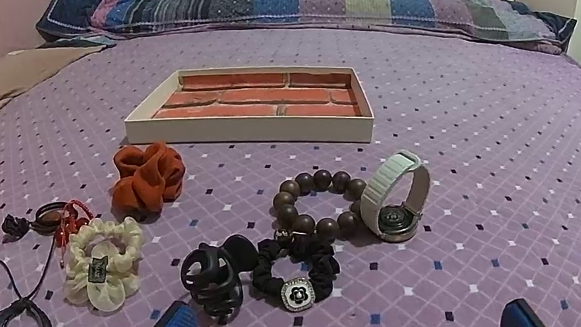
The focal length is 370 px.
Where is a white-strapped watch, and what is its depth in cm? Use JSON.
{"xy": [393, 223], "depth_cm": 32.1}
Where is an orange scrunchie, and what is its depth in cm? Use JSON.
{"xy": [152, 175], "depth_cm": 29.3}
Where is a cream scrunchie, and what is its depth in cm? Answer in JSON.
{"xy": [109, 285], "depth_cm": 23.5}
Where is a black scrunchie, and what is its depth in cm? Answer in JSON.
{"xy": [311, 250], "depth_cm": 28.1}
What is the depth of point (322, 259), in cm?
26.5
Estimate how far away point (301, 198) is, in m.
0.358
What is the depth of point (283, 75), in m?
0.639
